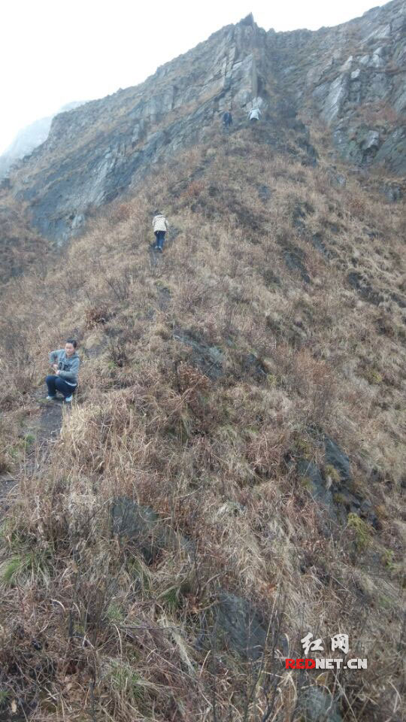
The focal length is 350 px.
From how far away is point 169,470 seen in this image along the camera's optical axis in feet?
12.9

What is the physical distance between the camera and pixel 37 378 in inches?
246

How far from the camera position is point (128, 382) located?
5.48 m

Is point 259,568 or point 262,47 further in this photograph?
point 262,47

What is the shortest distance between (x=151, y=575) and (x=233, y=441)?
7.80 feet

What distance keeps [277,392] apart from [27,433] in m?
3.94

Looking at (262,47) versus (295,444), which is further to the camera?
(262,47)

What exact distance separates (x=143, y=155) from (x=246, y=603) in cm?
2620

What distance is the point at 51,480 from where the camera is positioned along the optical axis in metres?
3.22

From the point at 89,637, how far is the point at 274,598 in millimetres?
1467

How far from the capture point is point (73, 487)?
3186mm

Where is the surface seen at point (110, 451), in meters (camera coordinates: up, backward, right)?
(-0.96, -3.70, -0.97)

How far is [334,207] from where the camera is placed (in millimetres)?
15305

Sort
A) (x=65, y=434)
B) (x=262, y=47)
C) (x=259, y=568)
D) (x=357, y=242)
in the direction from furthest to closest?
(x=262, y=47) → (x=357, y=242) → (x=65, y=434) → (x=259, y=568)

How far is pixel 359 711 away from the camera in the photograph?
2148 mm

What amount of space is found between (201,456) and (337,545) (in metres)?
1.81

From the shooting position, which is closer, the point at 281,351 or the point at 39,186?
the point at 281,351

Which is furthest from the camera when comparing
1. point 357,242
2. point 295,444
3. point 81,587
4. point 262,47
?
point 262,47

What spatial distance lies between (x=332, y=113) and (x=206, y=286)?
23967 millimetres

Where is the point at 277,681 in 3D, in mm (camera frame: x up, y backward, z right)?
(-1879, -2057, 435)

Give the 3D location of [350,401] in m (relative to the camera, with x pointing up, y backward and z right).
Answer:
(-0.85, -7.29, 3.07)

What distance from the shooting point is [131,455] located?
378cm

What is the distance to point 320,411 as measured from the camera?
6.00 m
